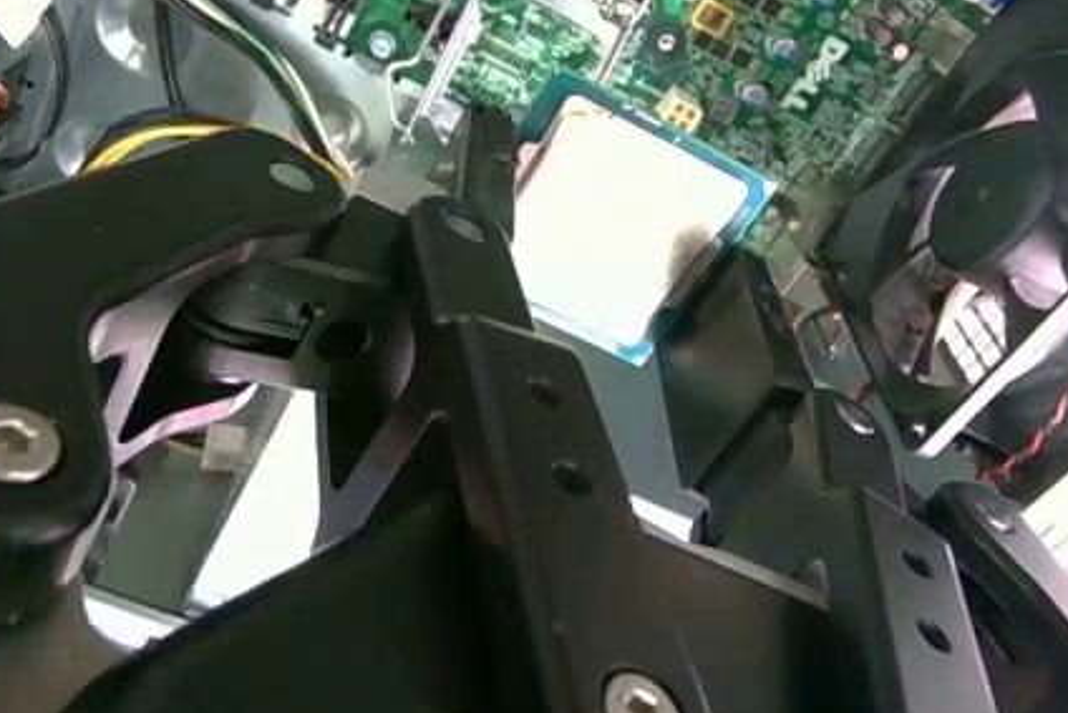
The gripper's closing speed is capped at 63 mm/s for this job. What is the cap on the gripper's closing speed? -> The gripper's closing speed is capped at 63 mm/s.
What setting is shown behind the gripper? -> Inside an open computer case
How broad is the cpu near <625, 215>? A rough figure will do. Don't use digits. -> Three centimetres.
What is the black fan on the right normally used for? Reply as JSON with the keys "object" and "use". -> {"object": "black fan", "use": "moving air to cool parts"}
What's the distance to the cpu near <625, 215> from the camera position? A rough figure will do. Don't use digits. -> Fifteen centimetres.
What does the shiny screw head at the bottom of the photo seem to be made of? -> Metal
